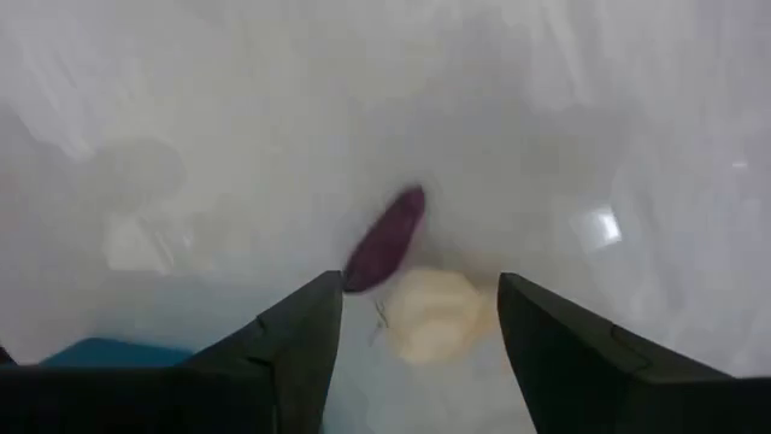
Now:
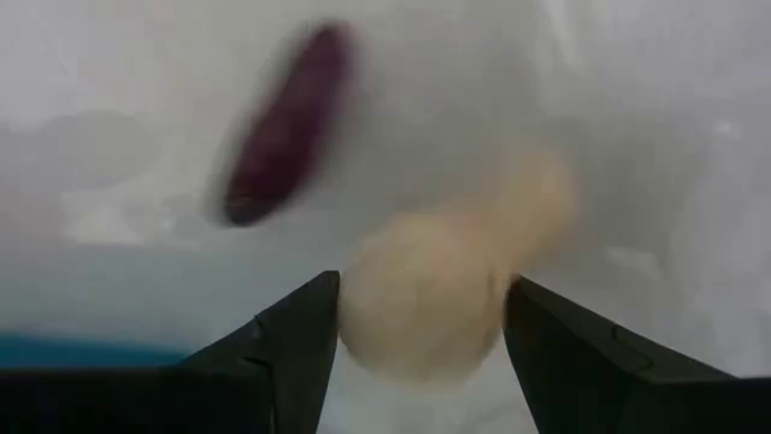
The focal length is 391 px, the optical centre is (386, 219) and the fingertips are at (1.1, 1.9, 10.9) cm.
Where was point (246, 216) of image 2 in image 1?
[358, 288]
